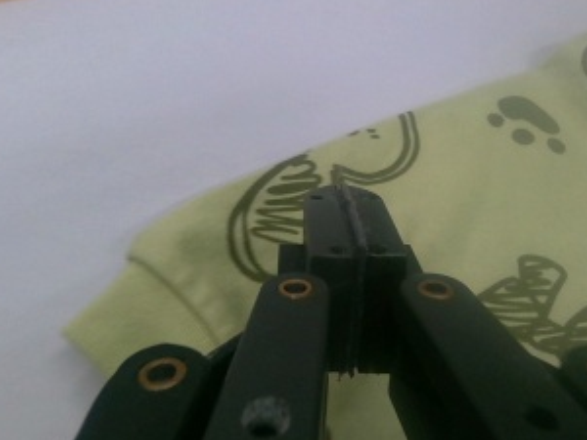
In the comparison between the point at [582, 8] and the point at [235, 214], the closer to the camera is the point at [235, 214].
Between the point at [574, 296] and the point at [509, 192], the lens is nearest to the point at [574, 296].
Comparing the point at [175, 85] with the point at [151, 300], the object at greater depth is the point at [175, 85].
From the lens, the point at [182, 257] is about 10.1 centimetres away.
